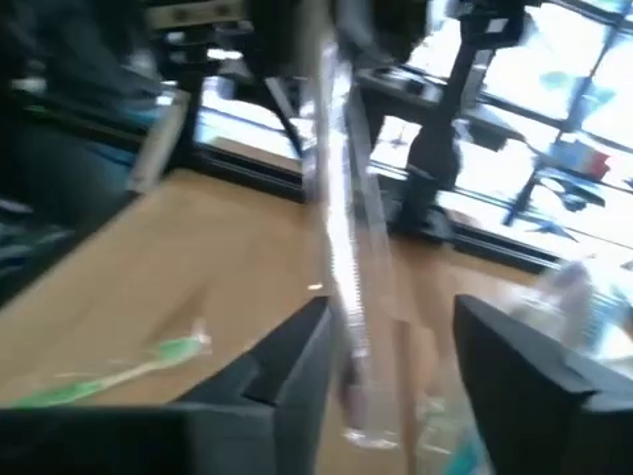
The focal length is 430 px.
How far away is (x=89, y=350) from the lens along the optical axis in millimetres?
321

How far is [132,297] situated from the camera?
0.379m

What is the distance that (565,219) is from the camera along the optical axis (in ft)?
9.535

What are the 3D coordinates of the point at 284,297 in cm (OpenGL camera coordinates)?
(-3.1, -6.0, -43.4)

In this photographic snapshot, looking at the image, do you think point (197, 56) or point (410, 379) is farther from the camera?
point (410, 379)

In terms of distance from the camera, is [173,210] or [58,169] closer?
[173,210]

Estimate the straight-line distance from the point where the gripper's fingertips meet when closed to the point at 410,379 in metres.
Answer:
0.300

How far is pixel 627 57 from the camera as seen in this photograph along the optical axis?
9.715ft

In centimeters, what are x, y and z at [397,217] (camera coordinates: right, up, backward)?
(12.6, 3.2, -65.1)

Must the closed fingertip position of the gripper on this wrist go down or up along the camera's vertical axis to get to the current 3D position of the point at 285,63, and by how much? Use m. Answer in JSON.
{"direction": "up", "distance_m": 0.095}

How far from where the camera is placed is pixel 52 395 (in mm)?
283

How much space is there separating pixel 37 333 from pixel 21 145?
0.428 meters

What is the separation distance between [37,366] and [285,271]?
9.31 inches

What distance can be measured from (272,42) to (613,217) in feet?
11.228

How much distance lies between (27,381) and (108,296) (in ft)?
0.319

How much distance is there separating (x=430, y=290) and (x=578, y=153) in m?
2.154

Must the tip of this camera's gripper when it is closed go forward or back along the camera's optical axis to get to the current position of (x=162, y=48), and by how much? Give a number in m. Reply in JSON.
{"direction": "forward", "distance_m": 0.114}

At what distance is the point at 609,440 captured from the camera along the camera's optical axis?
0.157 feet

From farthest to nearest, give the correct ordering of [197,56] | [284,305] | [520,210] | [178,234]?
[520,210] > [178,234] > [284,305] > [197,56]

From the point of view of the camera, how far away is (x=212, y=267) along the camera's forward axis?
44.7cm

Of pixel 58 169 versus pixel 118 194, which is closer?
pixel 118 194

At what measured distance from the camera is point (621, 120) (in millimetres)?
3112

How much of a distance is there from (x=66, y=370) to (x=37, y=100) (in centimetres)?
48.9

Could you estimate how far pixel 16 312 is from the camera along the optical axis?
334 mm

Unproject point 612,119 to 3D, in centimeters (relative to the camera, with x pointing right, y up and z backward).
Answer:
(232.4, 92.9, -312.2)

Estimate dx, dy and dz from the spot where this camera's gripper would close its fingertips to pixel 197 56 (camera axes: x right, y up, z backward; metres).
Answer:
(-0.081, 0.111, -0.116)

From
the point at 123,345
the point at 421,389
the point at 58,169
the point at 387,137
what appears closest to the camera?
the point at 123,345
